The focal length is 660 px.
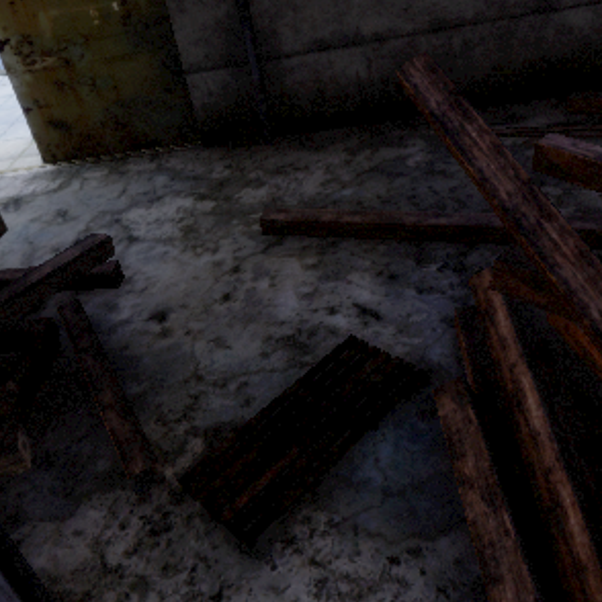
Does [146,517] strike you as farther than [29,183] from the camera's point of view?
No

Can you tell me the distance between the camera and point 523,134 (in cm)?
849

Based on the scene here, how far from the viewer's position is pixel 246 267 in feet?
23.7

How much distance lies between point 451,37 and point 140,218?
15.8 ft

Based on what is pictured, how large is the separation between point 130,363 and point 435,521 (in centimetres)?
317

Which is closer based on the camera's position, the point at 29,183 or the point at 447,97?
the point at 447,97

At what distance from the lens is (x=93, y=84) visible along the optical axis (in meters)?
9.73

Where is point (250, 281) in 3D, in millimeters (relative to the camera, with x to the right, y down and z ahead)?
(-572, -225, 6975)

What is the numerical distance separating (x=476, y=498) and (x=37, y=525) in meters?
3.18

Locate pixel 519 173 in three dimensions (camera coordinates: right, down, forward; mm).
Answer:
(1278, -779, 4051)

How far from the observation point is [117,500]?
16.2 feet

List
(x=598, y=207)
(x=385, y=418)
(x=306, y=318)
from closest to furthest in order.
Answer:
(x=385, y=418), (x=306, y=318), (x=598, y=207)

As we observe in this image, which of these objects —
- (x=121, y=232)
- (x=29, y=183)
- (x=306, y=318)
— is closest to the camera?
(x=306, y=318)

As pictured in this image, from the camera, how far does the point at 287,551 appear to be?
4.43 meters

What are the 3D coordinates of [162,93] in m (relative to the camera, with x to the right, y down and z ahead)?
(-2.16, -3.21, 9.77)

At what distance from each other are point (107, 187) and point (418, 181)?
455 centimetres

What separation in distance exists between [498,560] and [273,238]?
4.69m

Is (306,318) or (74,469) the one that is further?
(306,318)

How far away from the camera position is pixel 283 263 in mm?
7156

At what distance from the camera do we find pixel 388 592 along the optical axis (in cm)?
414

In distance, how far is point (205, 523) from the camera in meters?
4.69

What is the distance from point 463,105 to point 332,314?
251 cm

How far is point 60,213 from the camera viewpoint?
906 cm
